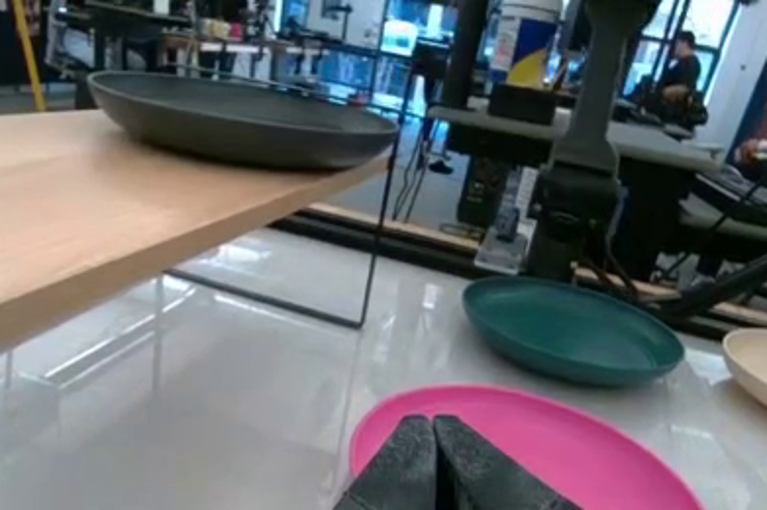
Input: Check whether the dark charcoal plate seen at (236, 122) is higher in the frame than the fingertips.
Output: yep
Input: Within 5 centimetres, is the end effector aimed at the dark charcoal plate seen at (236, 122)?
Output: nope
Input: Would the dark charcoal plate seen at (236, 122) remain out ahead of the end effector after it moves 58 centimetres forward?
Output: nope
